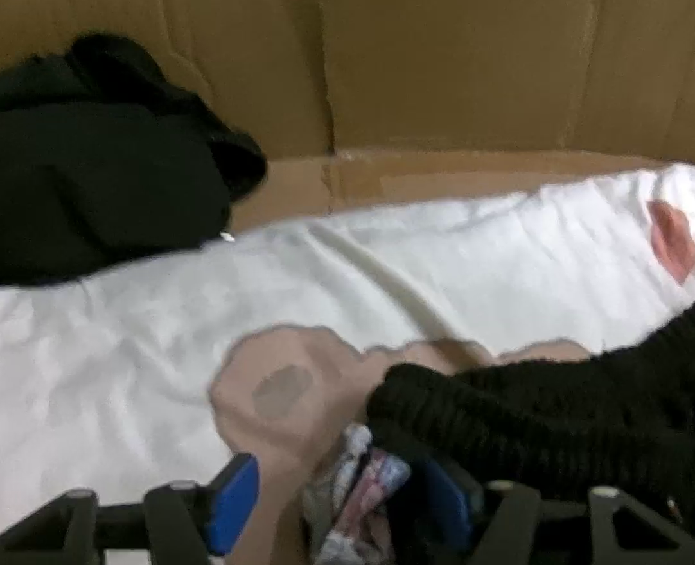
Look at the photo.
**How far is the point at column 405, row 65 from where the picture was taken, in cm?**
It's 33.3 centimeters away.

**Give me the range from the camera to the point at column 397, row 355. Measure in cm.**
22.3 centimeters or so.

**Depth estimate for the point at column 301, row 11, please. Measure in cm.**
Approximately 30.1 centimeters.

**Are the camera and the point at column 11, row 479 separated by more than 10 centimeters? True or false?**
True

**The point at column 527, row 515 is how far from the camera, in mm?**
The camera is 81 millimeters from the point at column 527, row 515.

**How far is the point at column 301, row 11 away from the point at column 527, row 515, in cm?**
It comes to 33.2 centimeters.

